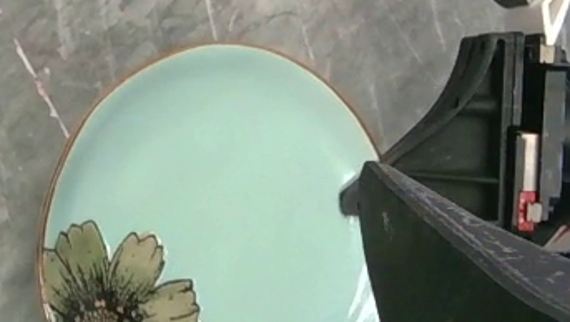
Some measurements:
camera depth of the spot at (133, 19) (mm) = 431
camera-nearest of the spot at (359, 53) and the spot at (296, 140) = spot at (296, 140)
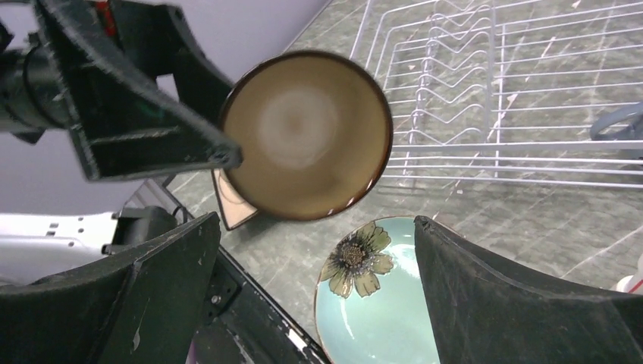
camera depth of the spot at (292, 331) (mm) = 414
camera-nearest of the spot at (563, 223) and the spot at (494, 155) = spot at (563, 223)
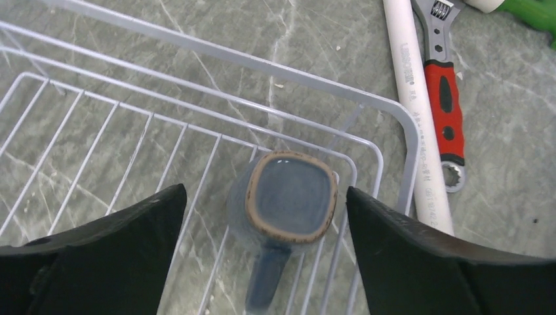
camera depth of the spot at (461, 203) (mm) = 263
